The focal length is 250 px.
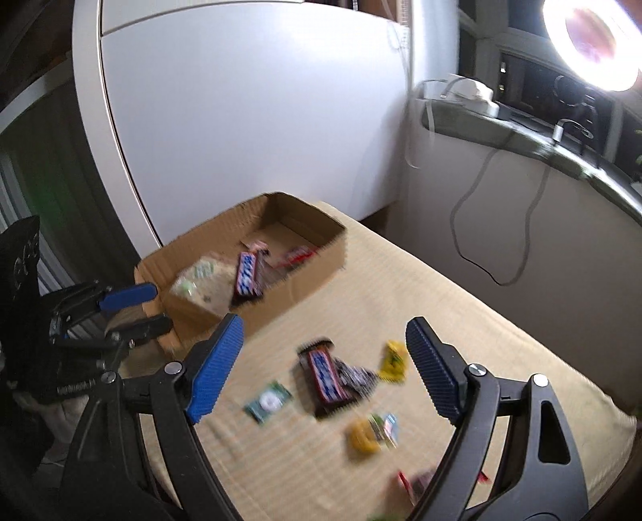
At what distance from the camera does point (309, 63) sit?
1.059 ft

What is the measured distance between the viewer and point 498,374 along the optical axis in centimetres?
20.2

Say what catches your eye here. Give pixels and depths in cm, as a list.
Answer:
- white panel (249,120): 32.4 cm
- striped cloth (462,304): 27.9 cm
- chocolate bar (327,379): 20.7 cm

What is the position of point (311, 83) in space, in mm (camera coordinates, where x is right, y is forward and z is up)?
(-16, 350, 291)

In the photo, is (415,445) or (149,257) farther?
(149,257)

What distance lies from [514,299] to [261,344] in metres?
0.624

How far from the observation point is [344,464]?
0.520 feet

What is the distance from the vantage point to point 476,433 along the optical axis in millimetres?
42

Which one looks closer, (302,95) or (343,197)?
(302,95)

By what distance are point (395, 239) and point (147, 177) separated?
70.6 centimetres

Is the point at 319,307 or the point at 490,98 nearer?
the point at 319,307

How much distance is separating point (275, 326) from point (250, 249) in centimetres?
13.3

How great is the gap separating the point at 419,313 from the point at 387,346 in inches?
2.46

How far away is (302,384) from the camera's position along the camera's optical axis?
0.222 metres

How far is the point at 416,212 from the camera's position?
644 millimetres

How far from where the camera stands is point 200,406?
6.2 centimetres

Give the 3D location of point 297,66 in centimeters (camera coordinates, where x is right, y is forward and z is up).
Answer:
(-3.8, 31.5, 30.4)

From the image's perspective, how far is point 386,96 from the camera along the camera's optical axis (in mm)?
467
